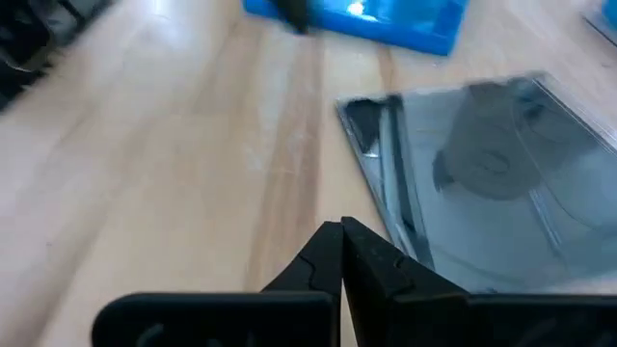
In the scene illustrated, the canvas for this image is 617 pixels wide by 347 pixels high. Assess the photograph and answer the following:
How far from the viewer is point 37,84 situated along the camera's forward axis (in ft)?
0.67

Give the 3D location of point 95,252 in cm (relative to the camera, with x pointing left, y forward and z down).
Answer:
(9.0, 13.1, 3.2)

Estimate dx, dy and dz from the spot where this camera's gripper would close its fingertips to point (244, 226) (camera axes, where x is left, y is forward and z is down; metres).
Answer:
(0.039, 0.031, 0.004)

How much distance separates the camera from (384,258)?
7.3 centimetres

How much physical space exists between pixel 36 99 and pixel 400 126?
22.6 cm

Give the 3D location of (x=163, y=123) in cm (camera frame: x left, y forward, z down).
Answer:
(8.5, 18.1, -3.0)

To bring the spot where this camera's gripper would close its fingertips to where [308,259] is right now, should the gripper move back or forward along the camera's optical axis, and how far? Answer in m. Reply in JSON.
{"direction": "back", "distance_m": 0.037}

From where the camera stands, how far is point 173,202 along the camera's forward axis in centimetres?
14.7

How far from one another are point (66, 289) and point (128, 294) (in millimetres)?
25

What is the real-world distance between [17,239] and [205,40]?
17.7cm

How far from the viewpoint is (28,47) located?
19.4cm

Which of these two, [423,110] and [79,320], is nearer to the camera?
[79,320]

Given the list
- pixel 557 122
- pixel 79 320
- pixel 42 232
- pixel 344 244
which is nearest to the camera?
pixel 344 244

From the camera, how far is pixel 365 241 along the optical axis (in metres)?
0.08

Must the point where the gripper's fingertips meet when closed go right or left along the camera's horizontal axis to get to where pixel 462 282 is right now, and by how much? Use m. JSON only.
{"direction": "right", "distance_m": 0.052}

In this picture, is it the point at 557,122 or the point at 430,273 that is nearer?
the point at 430,273

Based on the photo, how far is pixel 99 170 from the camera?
15.9 cm

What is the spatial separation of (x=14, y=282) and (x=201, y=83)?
0.462 ft

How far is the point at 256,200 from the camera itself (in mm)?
149

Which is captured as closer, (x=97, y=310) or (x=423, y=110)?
(x=97, y=310)

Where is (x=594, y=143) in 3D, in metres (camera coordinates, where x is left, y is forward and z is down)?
(-0.162, 0.176, -0.018)

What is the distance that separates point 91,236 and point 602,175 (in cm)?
25.1

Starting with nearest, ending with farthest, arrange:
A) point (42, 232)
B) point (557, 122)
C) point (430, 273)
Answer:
point (430, 273)
point (42, 232)
point (557, 122)

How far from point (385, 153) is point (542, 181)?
3.19 inches

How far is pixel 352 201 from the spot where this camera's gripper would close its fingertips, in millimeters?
42

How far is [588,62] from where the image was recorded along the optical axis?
0.23 m

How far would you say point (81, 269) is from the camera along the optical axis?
0.13 m
